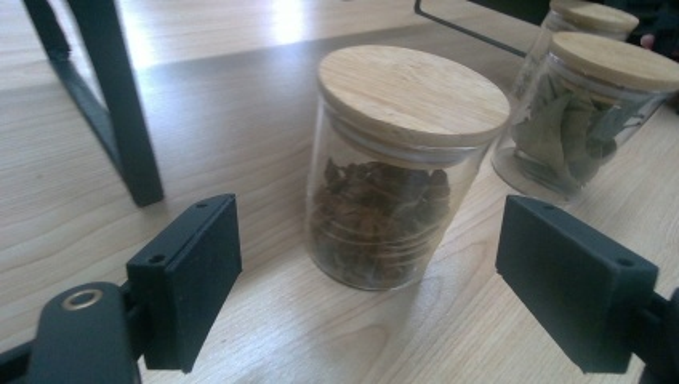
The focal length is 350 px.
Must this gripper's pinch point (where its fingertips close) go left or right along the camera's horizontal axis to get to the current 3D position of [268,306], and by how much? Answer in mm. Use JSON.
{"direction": "left", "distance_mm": 39}

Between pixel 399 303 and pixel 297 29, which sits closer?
pixel 399 303

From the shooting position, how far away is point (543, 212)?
0.278 ft

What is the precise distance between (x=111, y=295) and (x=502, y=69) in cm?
42.5

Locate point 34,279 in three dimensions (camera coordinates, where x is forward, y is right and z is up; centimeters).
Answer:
(14.0, -12.4, -3.5)

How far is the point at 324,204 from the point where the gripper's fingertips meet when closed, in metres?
0.030

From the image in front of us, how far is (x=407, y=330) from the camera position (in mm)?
146

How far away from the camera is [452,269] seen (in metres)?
0.172

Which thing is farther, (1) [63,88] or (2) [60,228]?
(1) [63,88]

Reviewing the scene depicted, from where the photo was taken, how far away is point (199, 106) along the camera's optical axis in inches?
9.81

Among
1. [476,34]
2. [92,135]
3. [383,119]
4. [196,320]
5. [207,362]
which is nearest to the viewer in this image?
[196,320]

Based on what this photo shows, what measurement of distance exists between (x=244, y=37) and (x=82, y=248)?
0.897 ft

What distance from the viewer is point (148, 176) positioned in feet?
0.536

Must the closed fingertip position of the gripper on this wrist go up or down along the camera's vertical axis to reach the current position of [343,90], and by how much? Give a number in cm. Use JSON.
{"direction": "up", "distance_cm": 4.0}

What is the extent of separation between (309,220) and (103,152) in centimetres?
13.6

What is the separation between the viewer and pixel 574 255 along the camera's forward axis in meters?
0.072

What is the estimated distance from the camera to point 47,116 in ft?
0.717

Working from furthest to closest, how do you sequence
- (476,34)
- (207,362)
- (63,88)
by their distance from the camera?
(476,34)
(63,88)
(207,362)

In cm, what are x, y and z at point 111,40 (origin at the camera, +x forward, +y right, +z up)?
(12.0, -8.0, 5.3)

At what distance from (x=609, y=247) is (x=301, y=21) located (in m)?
0.420

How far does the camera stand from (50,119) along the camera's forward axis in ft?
0.710

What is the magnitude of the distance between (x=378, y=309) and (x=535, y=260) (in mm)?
82

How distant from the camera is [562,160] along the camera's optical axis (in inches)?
8.18

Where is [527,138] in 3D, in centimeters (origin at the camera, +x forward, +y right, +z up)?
(21.7, 11.8, 3.4)

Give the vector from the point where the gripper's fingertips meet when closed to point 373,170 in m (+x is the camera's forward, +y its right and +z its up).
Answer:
(0.002, 0.002, 0.015)

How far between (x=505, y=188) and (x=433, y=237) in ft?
0.366
